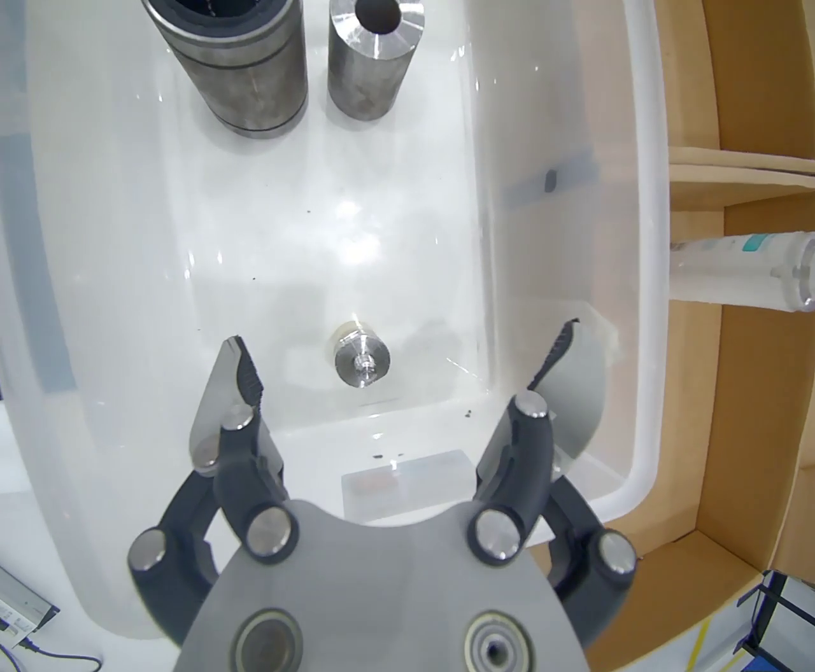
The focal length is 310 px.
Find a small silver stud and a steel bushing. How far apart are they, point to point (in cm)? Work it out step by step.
Small silver stud: pixel (360, 362), depth ≈ 13.3 cm
Steel bushing: pixel (374, 57), depth ≈ 11.5 cm
Offset across the image ≈ 12.2 cm
Depth offset = 13.3 - 11.5 = 1.8 cm
Total distance = √(offset across the image² + depth offset²) = √(12.2² + 1.8²) = 12.3 cm
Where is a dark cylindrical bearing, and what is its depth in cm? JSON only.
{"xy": [239, 63], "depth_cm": 9.8}
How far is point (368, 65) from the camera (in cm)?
12.0
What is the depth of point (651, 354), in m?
0.106
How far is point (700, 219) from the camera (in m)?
0.217
